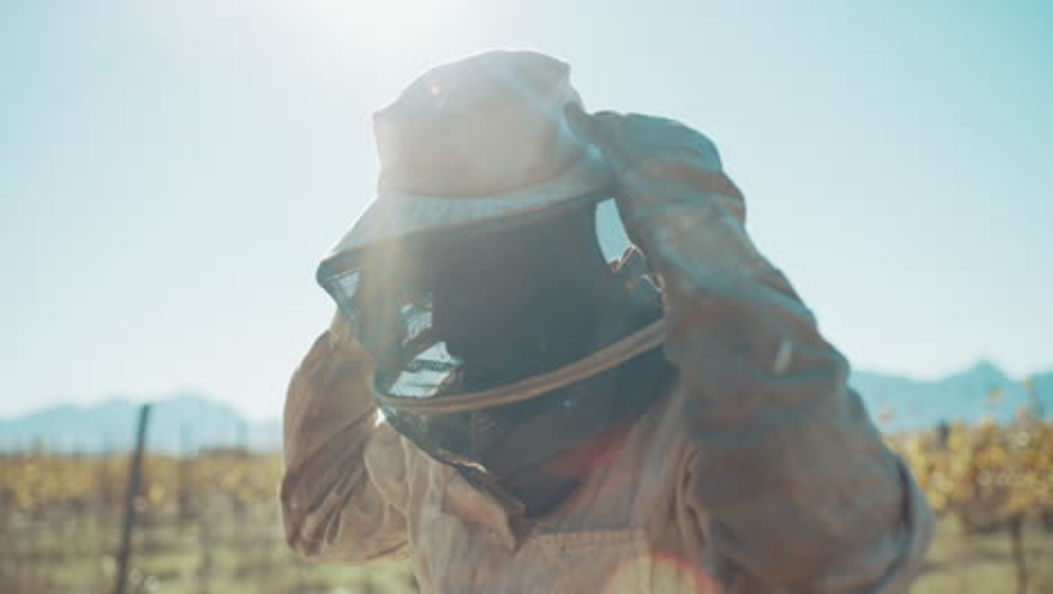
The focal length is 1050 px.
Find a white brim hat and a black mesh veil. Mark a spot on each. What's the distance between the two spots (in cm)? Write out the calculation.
White brim hat: pixel (475, 154), depth ≈ 100.5 cm
Black mesh veil: pixel (437, 374), depth ≈ 108.9 cm
Gap in the image plane ≈ 22.2 cm
Depth gap = 108.9 − 100.5 = 8.4 cm
Straight-line distance = √(gap in the image plane² + depth gap²) = √(22.2² + 8.4²) = 23.7 cm
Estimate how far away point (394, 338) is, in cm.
111.5
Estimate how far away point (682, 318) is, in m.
0.827
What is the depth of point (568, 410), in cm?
96.0
